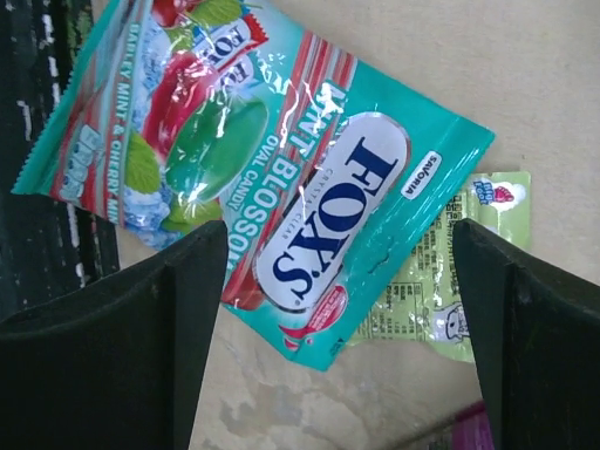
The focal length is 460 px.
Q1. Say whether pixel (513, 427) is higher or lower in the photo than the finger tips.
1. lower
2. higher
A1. 1

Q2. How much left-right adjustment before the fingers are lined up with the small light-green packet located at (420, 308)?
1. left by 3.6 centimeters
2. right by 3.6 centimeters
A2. 2

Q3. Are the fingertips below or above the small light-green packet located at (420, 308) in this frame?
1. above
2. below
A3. 1

